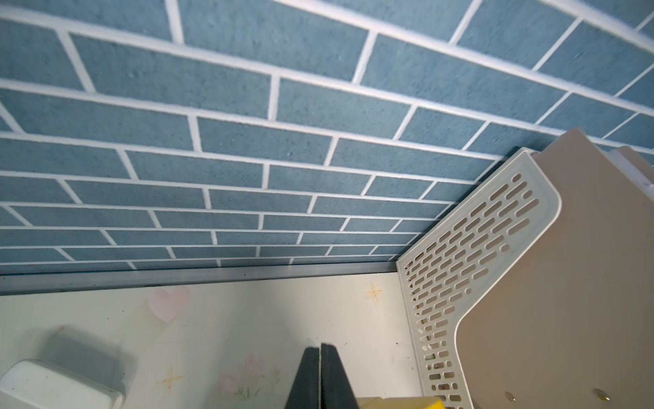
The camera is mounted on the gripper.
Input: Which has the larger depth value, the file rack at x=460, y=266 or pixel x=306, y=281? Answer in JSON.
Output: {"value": "pixel x=306, y=281"}
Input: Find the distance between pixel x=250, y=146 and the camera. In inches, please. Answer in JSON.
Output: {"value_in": 8.7}
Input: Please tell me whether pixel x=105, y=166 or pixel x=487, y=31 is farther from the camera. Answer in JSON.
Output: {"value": "pixel x=105, y=166"}
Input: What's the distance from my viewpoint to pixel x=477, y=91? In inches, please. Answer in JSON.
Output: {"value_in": 8.3}
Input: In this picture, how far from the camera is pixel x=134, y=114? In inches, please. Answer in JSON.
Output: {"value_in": 7.1}
